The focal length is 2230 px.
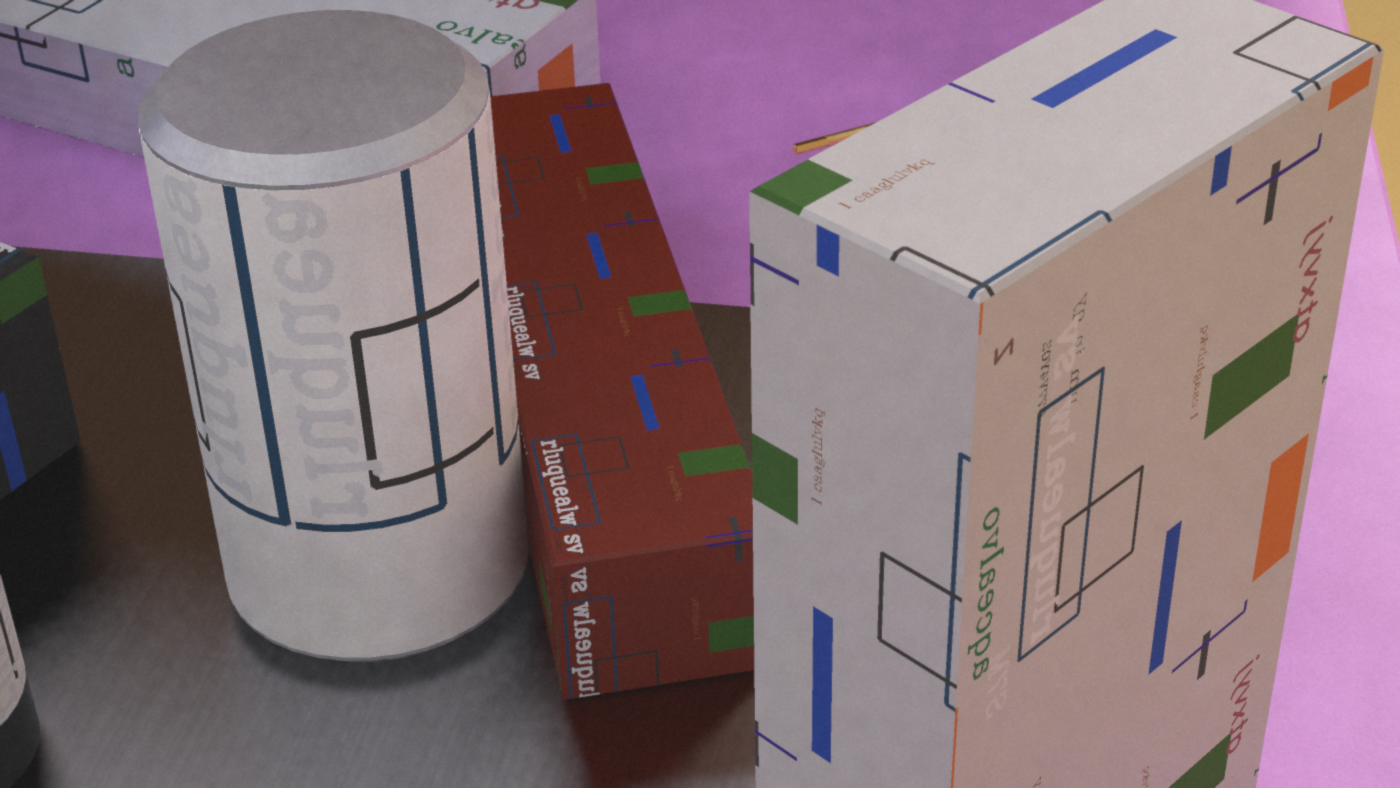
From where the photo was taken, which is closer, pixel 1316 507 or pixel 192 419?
pixel 1316 507

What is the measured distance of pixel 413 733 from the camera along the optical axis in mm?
451

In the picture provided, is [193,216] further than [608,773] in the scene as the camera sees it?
No

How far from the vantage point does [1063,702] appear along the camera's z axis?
12.69 inches

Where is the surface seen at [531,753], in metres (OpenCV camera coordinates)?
(-0.034, 0.072, 0.446)

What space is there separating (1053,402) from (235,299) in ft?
0.61

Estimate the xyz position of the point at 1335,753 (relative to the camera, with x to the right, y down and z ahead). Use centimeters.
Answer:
(12.6, 7.1, 44.1)

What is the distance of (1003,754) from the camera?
1.034 ft

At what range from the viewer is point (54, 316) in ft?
1.90

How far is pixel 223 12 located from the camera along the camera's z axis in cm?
64.4

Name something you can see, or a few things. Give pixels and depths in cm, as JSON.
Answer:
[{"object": "box", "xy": [616, 411], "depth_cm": 47.6}]

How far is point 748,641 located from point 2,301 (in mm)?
184

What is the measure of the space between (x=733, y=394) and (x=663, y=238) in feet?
0.14

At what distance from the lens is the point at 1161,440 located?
0.31 metres

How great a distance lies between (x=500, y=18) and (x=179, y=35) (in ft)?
0.30

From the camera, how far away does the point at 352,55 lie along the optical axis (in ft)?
1.41

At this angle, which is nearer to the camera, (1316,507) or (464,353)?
(464,353)

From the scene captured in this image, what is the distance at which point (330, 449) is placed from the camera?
43.1 cm
